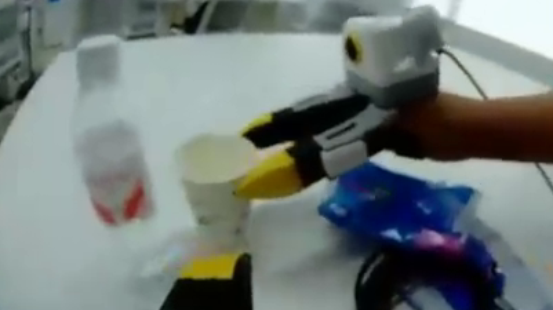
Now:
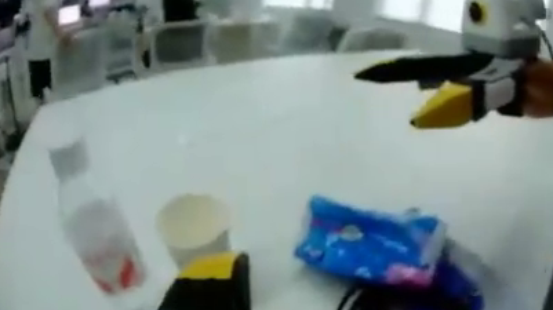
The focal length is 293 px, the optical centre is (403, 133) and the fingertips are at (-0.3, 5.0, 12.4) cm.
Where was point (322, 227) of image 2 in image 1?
[349, 187]
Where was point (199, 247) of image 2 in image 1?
[218, 183]
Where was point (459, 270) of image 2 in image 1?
[484, 246]
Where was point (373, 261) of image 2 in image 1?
[403, 223]
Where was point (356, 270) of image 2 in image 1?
[384, 232]
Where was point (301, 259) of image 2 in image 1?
[324, 217]
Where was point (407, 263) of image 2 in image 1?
[439, 229]
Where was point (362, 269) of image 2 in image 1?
[390, 231]
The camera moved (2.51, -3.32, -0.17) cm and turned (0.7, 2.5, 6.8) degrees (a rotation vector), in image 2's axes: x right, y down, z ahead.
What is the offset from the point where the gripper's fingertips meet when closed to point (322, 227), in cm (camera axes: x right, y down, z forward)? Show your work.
Match in image 1: (349, 187)
Lens distortion: too large to triangulate
Estimated depth ≈ 27.2 cm
Right of the camera ≈ -8.0 cm
Down from the camera ≈ 9.3 cm
Offset = (right, down, depth) - fingertips = (-8.0, 9.3, 27.2) - (-0.3, 5.0, 12.4) = (-7.7, 4.3, 14.8) cm
Would closing now pinch that exact spot? no
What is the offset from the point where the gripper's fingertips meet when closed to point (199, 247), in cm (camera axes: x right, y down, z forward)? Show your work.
Match in image 1: (218, 183)
Lens distortion: too large to triangulate
Estimated depth ≈ 16.8 cm
Right of the camera ≈ -15.3 cm
Down from the camera ≈ 8.5 cm
Offset = (right, down, depth) - fingertips = (-15.3, 8.5, 16.8) - (-0.3, 5.0, 12.4) = (-15.0, 3.5, 4.4) cm
Would closing now pinch that exact spot? no
